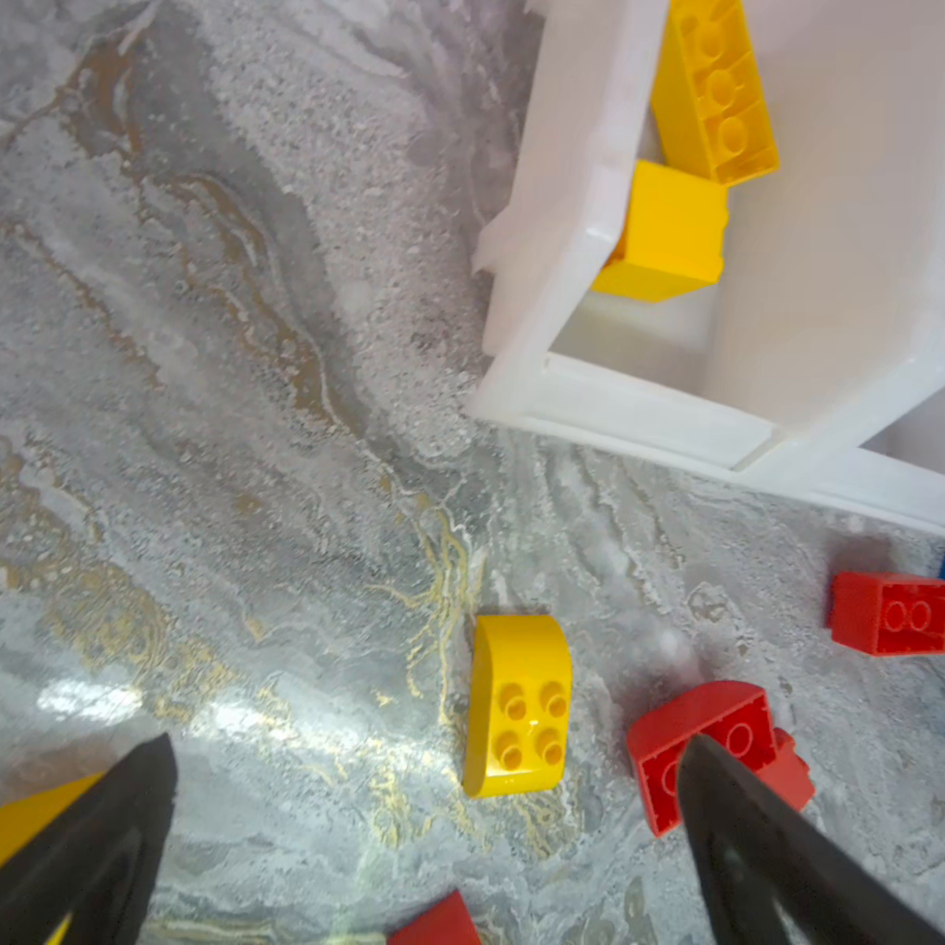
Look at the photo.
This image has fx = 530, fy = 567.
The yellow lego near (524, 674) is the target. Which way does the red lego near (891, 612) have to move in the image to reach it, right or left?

left

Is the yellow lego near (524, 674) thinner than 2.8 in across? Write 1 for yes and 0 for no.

1

